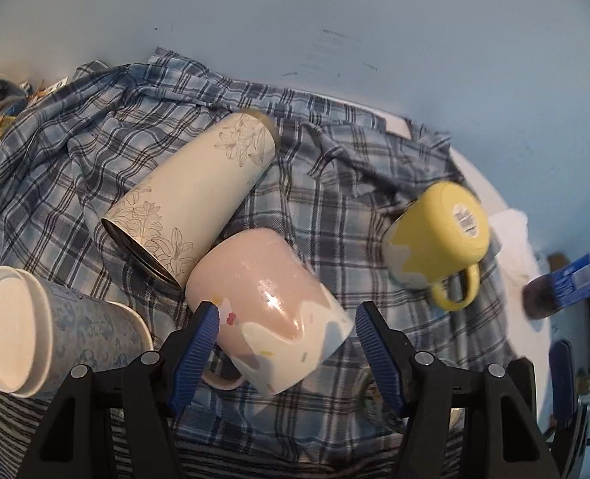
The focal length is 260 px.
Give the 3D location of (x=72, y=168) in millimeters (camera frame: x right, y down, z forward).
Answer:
(-247, -79, 208)

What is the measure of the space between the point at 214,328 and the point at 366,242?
0.650ft

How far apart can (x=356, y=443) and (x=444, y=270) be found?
6.90 inches

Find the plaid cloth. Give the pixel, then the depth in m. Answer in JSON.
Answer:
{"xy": [331, 214], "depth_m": 0.269}

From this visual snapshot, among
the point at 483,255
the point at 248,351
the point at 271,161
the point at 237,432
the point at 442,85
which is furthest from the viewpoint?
the point at 442,85

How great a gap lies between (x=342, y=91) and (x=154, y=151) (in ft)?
0.97

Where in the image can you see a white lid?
(44,329)

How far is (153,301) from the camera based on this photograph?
0.18 m

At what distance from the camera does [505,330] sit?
0.697 ft

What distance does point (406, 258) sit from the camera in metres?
0.23

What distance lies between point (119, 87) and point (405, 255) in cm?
43.0

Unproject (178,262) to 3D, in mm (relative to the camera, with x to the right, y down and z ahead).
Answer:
(-76, 15, 160)

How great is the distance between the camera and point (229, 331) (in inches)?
5.54

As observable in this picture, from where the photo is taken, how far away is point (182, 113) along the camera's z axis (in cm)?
29.5

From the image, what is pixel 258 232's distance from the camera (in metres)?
0.17

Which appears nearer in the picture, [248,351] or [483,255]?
[248,351]

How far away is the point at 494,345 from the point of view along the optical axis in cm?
21.2

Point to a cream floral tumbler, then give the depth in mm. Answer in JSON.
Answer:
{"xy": [189, 192], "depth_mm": 170}

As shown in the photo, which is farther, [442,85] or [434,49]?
[442,85]

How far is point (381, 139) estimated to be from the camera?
314mm
